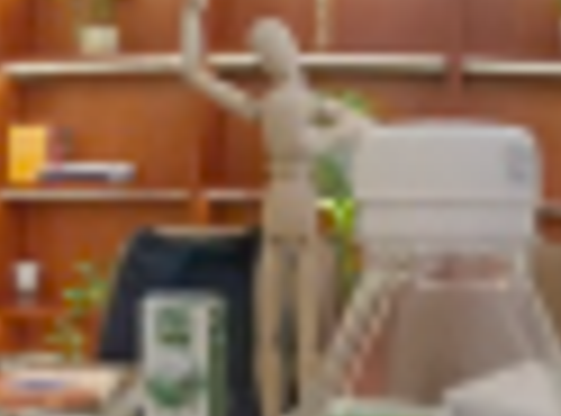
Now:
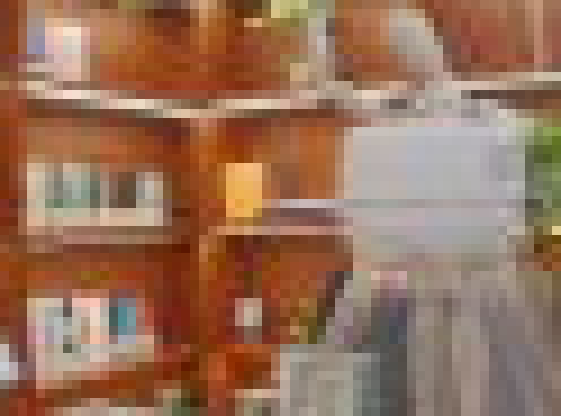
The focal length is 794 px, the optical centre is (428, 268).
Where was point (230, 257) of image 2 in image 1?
[11, 219]
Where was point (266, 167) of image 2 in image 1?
[50, 130]
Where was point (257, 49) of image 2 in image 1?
[51, 12]
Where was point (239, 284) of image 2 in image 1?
[18, 247]
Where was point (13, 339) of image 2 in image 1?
out of view
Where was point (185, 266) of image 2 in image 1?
out of view
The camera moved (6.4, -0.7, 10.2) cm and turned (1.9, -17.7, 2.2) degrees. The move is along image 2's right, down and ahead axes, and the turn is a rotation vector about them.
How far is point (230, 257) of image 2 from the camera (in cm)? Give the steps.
In image 1: (11, 219)
Lens distortion: too large to triangulate
Depth by eye ~ 279.7 cm
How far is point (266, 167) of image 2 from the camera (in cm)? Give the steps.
In image 1: (50, 130)
Lens distortion: too large to triangulate
Depth by eye ~ 267.1 cm
